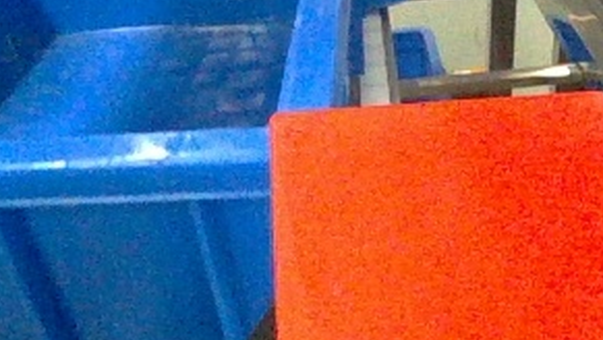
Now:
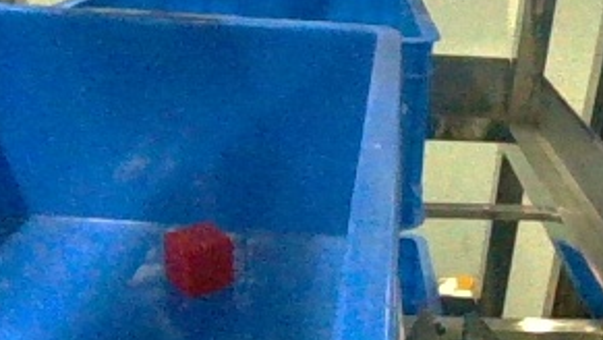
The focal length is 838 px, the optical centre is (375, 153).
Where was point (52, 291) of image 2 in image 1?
[91, 88]
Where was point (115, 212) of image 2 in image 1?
[132, 21]
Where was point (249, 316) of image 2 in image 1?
[261, 88]
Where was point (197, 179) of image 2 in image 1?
out of view
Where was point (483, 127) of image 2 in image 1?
out of view
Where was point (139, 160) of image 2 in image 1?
out of view
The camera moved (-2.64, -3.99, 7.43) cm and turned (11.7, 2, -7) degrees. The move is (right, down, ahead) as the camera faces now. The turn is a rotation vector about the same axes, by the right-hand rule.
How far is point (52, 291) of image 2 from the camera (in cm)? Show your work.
Same point in image 1: (91, 88)
Lens distortion: small
With the camera's turn undone = (91, 88) rotated by (-11.7, -2, 7) degrees = (57, 223)
Disparity in y = 223 − 291 = -68 px
Pixels from centre = 223 − 153 = 70 px
Depth = (focal length × move down − pixels from centre × move ahead) ÷ disparity = (838 × (-3.99) − 70 × 7.43) ÷ (-68) = (-3343.62 − 520.1) ÷ (-68) = -3863.72 ÷ (-68) = 56.8 cm
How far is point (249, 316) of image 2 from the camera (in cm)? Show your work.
Same point in image 1: (261, 88)
Lens distortion: small
With the camera's turn undone = (261, 88) rotated by (-11.7, -2, 7) degrees = (229, 244)
Disparity in y = 244 − 316 = -72 px
Pixels from centre = 244 − 153 = 91 px
Depth = (focal length × move down − pixels from centre × move ahead) ÷ disparity = (838 × (-3.99) − 91 × 7.43) ÷ (-72) = (-3343.62 − 676.13) ÷ (-72) = -4019.75 ÷ (-72) = 55.8 cm
